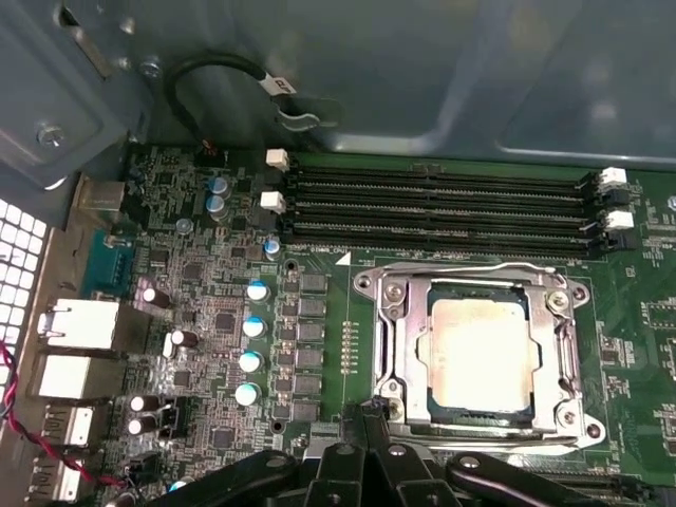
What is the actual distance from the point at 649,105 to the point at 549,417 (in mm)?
127

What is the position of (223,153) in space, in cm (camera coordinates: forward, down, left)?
(20.1, -5.1, 5.4)

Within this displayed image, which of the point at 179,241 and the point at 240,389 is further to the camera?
the point at 179,241

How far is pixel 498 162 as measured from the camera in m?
0.202

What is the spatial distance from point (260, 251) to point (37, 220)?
8.2 cm

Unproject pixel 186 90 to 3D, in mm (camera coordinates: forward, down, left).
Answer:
(161, -65, 58)

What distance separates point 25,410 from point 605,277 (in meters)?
0.235

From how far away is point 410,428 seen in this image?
6.44 inches

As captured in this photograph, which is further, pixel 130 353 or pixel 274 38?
pixel 130 353

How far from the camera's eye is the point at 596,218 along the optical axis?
0.182m

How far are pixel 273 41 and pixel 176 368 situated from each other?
13.1 cm

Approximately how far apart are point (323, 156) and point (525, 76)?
91mm

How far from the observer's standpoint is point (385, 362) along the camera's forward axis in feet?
0.559

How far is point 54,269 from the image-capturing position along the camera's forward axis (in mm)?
152

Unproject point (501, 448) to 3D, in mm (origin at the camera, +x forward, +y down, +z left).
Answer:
(162, 74, -64)

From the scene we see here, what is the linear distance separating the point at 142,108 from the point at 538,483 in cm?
17.3

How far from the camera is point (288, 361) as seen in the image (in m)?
0.172

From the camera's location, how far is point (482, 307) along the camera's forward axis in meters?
0.173

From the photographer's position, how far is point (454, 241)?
0.187 m

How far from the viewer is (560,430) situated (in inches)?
6.37

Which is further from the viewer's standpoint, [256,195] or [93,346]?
[256,195]
